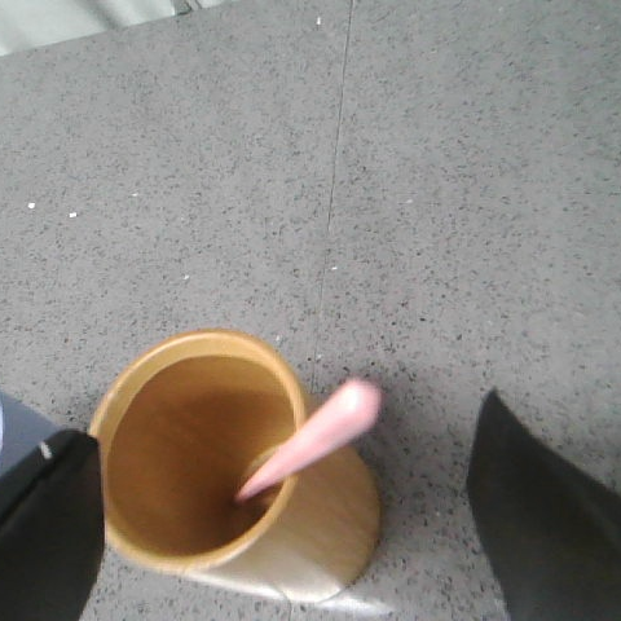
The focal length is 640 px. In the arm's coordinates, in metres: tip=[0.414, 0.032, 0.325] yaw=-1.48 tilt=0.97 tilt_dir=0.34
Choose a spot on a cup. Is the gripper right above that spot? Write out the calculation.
Cup: at (197, 413)
Going straight down, the gripper lands at: (454, 606)
Gap right in the picture ≈ -0.079 m
Gap up in the picture ≈ 0.066 m
Picture right, in the arm's axes = (cos(yaw), sin(yaw)) = (cos(-1.48), sin(-1.48)) = (0.091, -0.996)
Picture up, in the arm's axes = (-sin(yaw), cos(yaw)) = (0.996, 0.091)
Move = gap right * picture right + gap up * picture up = -0.079 * (0.091, -0.996) + 0.066 * (0.996, 0.091) = (0.059, 0.085) m
Goal = tip + move = (0.414, 0.032) + (0.059, 0.085) = (0.473, 0.117) m
Distance to move = sqrt(0.059^2 + 0.085^2) = 0.103 m
Lined up (within 0.02 m)? 0.103 >= 0.02, so no
